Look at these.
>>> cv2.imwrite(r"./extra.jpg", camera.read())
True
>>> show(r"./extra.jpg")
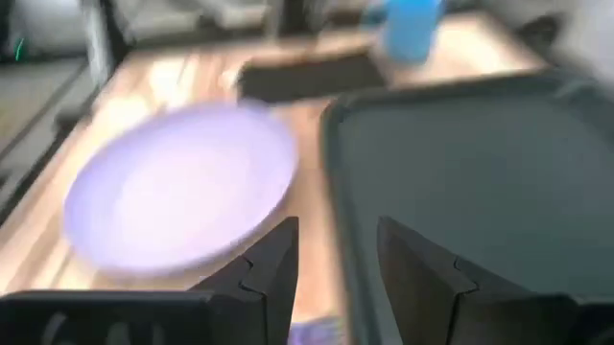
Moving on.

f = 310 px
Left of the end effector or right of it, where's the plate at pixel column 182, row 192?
Left

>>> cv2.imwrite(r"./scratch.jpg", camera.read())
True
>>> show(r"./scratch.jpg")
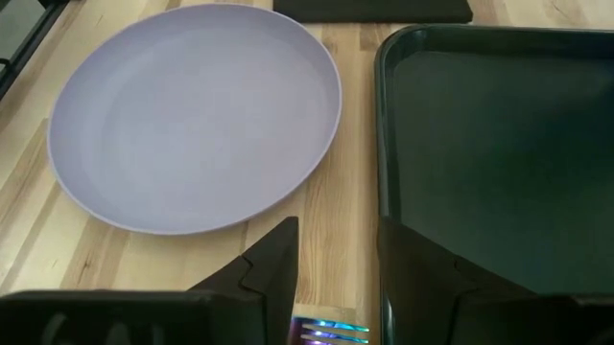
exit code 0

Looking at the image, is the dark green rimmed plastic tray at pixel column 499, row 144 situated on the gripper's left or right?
Right

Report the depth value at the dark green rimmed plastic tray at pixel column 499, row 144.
0.281 meters

